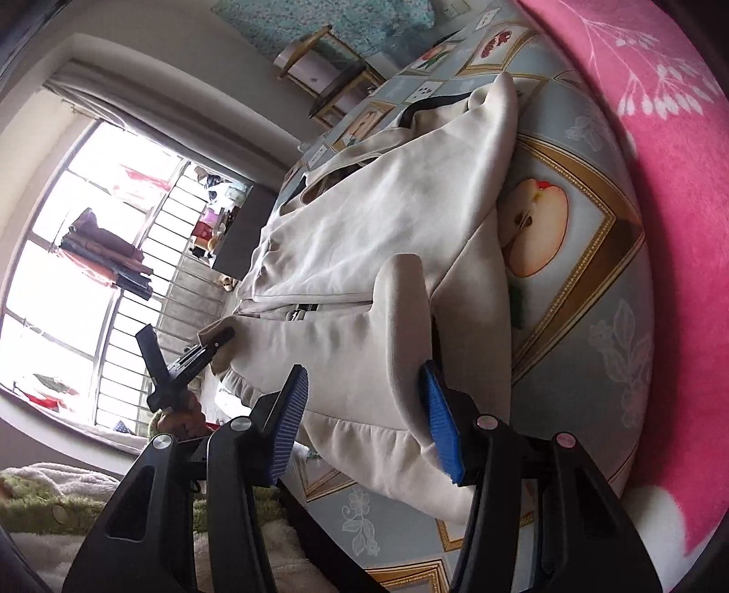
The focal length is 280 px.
<question>Distance, the surface at (250, 132) to the surface at (400, 433) (inches)? Roughly is fine. Digits only.</question>
<answer>78</answer>
<question>depth of the surface at (385, 133)
(in inches) Roughly is fine. Digits only.</question>
<answer>11</answer>
<question>From where this photo was taken, how far away is the surface at (400, 433) (inches)? Roughly is fine. Digits only.</question>
<answer>6</answer>
